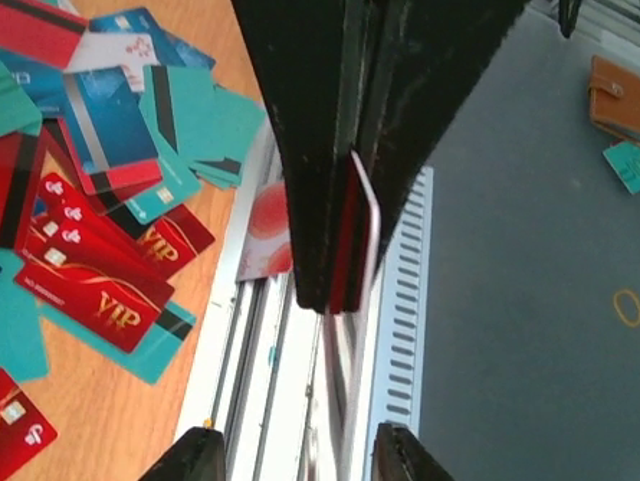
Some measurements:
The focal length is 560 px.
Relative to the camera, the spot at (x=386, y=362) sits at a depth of 411 mm.
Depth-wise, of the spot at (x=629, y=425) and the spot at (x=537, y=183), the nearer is the spot at (x=629, y=425).
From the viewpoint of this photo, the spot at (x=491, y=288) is 480 mm away.
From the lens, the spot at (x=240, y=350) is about 376 mm away.
